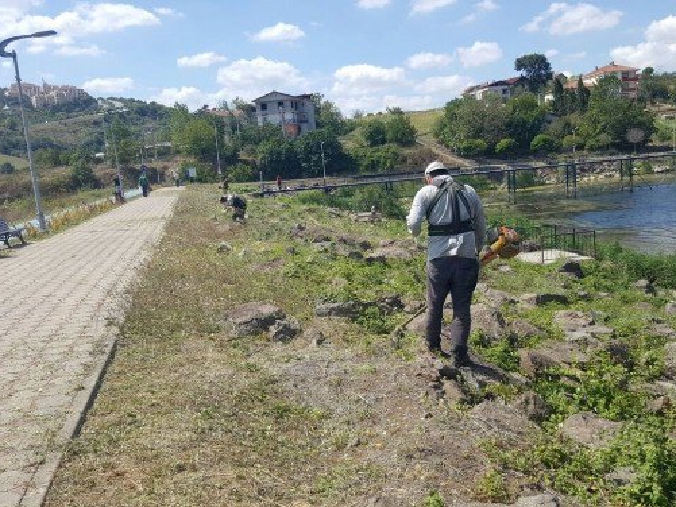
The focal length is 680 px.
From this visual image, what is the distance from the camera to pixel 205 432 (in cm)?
495

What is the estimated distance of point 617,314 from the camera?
11.2 m

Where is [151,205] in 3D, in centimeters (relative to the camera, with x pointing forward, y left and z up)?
(2990, 806, 208)

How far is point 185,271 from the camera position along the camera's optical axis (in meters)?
11.6

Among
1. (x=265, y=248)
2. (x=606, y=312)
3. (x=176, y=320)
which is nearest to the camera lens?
(x=176, y=320)

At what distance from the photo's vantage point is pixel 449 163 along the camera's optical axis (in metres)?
74.4

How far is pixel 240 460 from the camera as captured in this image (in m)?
4.50

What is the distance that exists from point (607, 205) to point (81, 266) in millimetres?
38476

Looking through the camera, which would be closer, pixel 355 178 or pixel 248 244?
pixel 248 244

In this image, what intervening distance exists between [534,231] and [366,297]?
1535 cm

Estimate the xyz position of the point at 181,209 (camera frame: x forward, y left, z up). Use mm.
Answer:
(25332, 5747, 1614)

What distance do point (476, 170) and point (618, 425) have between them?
51.2 meters

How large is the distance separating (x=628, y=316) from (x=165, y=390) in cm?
799

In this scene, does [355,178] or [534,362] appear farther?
[355,178]

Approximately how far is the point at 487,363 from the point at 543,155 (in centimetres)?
7266

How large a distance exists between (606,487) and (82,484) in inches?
129

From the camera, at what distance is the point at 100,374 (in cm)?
637

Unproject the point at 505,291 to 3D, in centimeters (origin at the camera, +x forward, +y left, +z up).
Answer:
(1240, -308, -71)

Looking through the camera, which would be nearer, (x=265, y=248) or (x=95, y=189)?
(x=265, y=248)

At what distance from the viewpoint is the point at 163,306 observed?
9.00 m

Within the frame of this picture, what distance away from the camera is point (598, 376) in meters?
6.87

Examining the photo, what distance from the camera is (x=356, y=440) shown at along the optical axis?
490cm

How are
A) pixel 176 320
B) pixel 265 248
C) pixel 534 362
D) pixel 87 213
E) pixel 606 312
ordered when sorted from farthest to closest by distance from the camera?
pixel 87 213, pixel 265 248, pixel 606 312, pixel 176 320, pixel 534 362
